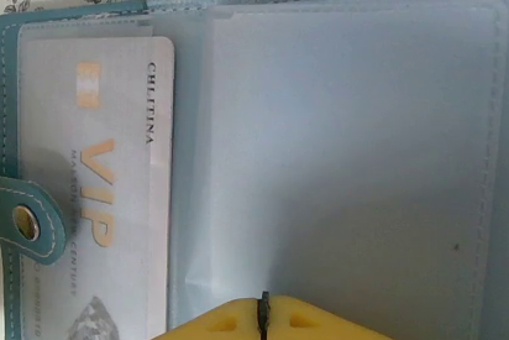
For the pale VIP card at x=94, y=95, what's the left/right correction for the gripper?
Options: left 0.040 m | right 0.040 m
left 0.040 m
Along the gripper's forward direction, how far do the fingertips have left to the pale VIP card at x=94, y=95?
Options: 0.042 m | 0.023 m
0.042 m
